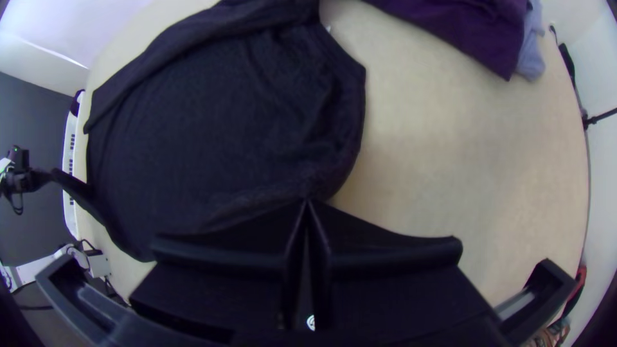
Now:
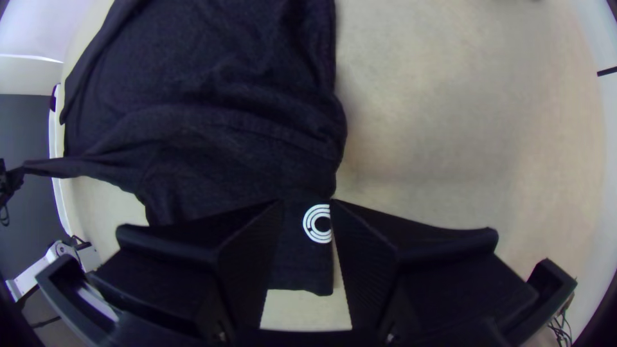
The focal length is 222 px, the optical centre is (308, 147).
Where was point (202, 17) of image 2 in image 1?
[252, 87]
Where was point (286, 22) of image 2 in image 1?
[327, 112]
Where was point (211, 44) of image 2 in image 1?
[260, 115]
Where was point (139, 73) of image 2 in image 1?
[184, 119]
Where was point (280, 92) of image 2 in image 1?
[320, 173]
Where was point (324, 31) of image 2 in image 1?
[355, 124]
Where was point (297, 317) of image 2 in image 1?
hidden
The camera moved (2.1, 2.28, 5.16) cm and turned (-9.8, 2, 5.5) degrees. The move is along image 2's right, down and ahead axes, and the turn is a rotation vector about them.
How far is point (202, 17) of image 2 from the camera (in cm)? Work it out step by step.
In image 1: (252, 87)
Lens distortion: too large to triangulate
Estimated depth ~ 16.0 cm
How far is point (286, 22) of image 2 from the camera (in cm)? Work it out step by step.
In image 1: (327, 112)
Lens distortion: too large to triangulate
Estimated depth ~ 13.7 cm
